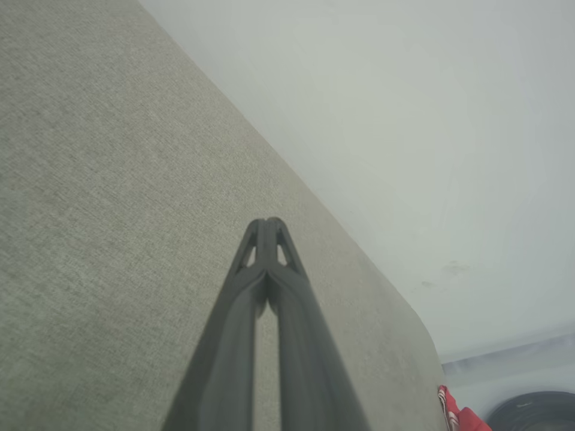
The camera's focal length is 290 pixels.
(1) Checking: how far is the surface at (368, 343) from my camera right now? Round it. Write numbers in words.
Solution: Thirty-eight centimetres
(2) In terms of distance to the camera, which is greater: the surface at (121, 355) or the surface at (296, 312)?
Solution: The surface at (121, 355)
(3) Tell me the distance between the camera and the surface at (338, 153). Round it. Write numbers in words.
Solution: Sixty-seven centimetres
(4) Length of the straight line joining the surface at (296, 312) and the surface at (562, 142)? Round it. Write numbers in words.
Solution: Eighty-three centimetres
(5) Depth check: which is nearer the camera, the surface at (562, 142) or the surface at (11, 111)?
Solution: The surface at (11, 111)
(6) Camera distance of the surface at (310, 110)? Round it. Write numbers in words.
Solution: Sixty-one centimetres
